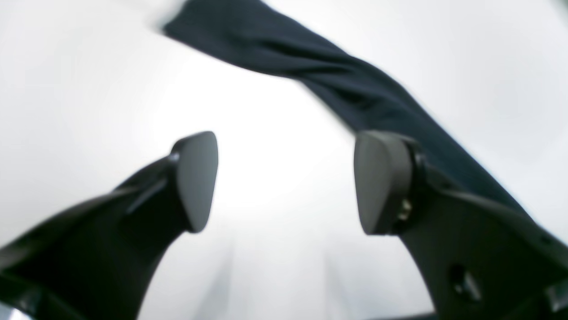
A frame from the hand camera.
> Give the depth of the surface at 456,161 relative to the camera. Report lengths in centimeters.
22.7
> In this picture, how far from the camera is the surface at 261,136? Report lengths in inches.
8.1
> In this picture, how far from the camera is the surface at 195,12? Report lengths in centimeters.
24.3
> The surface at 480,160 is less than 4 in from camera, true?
Nope.
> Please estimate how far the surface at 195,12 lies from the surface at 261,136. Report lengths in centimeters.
14.8
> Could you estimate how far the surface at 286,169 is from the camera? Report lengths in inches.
7.8
